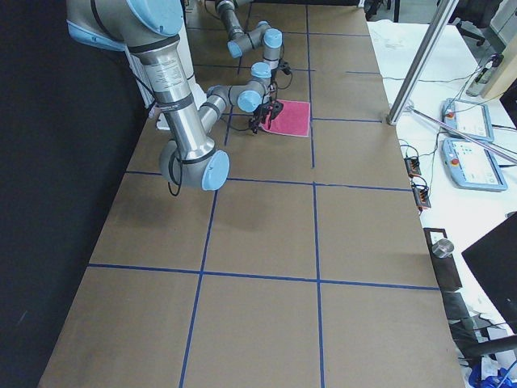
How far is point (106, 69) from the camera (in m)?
1.200
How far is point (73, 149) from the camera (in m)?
1.032
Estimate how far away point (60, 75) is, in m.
0.922
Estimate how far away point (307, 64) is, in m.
1.721
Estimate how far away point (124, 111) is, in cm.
141.5
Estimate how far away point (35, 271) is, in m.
0.910
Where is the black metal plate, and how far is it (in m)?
(446, 270), 1.063 m
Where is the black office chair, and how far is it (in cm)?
(480, 13), 296.4 cm
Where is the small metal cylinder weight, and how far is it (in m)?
(444, 247), 1.087 m
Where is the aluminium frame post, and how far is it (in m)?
(443, 12), 1.018 m
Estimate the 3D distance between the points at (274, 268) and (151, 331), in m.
0.433
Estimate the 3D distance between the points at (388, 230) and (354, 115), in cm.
63.8
